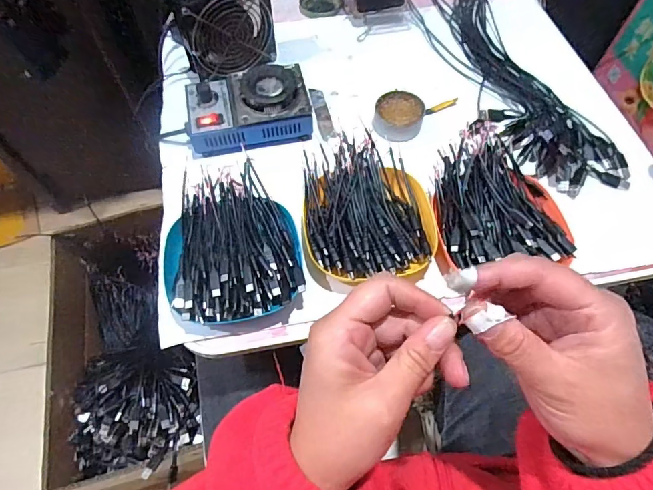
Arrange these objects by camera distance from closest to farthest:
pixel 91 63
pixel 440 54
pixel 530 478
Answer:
pixel 530 478
pixel 440 54
pixel 91 63

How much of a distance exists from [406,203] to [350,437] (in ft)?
1.025

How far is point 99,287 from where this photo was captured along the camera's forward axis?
0.877 meters

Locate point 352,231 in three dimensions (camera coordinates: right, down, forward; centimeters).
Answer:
(2.7, -1.4, 46.5)

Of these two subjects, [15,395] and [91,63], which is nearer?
[91,63]

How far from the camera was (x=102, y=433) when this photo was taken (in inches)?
25.70

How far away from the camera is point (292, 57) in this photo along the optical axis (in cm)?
63.1

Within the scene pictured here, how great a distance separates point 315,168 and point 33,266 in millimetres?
893

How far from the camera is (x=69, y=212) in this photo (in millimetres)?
1158

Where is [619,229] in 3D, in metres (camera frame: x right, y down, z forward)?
(0.333, -0.017, 0.499)

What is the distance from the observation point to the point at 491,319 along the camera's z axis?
22.4cm

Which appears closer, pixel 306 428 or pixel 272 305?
pixel 306 428

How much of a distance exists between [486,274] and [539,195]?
30.7 cm

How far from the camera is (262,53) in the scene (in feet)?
2.008

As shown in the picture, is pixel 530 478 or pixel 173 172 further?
pixel 173 172

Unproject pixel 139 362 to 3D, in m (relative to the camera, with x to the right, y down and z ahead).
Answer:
(-0.300, 0.188, 0.703)

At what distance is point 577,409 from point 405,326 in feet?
0.308

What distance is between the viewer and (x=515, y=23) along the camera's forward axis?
2.218 ft

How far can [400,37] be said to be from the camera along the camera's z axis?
25.98 inches

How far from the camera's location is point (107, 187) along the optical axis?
1.095m

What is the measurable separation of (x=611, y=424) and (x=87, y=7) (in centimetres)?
91.4

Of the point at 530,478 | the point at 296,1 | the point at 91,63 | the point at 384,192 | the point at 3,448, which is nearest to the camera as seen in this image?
the point at 530,478

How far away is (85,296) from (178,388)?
302 millimetres
